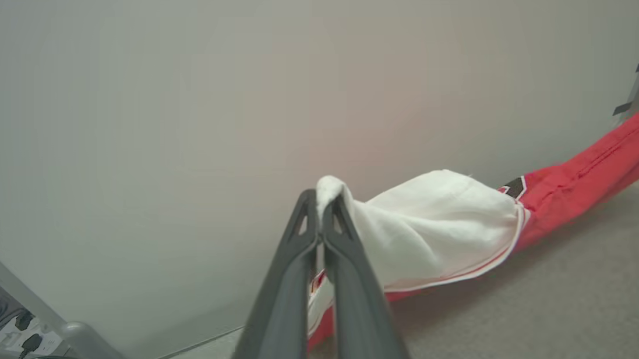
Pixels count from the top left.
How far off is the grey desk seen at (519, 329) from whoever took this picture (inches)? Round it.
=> I'd estimate 8 inches.
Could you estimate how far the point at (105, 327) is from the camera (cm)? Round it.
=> About 43 centimetres.
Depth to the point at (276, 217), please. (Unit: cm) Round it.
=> 42 centimetres.
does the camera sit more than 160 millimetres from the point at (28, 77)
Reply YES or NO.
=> YES
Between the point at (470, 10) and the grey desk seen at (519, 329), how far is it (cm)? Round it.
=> Estimated: 37 centimetres.
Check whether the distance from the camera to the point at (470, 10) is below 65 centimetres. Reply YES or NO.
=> YES
